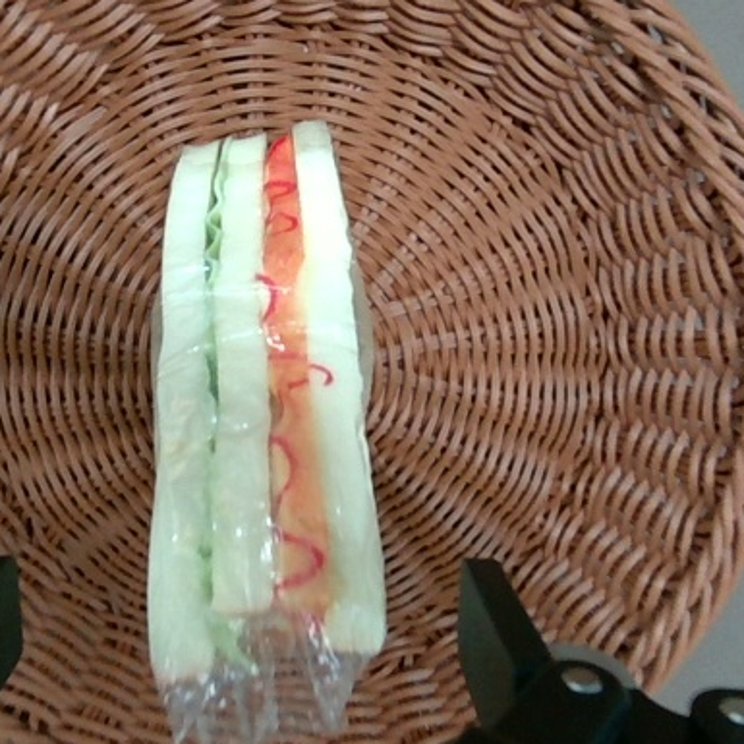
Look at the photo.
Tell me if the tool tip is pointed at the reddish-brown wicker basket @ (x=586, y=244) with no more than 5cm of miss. no
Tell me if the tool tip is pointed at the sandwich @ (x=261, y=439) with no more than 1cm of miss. no
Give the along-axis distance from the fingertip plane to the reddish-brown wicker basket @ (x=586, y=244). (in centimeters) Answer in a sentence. Along the tool axis, the reddish-brown wicker basket @ (x=586, y=244) sits beyond the tool tip by 10.1cm.
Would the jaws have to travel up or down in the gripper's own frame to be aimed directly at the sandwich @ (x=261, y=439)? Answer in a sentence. In the gripper frame, pointing straight at the sandwich @ (x=261, y=439) requires the gripper to move up.
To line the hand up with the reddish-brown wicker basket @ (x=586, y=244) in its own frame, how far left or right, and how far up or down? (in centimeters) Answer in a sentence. Aligning the claw with the reddish-brown wicker basket @ (x=586, y=244) in the gripper frame takes 10.9cm right and 6.6cm up.
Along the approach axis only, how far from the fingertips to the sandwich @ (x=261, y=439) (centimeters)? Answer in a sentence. Measured along the approach axis, the fingertips are short of the sandwich @ (x=261, y=439) by 0.5cm.
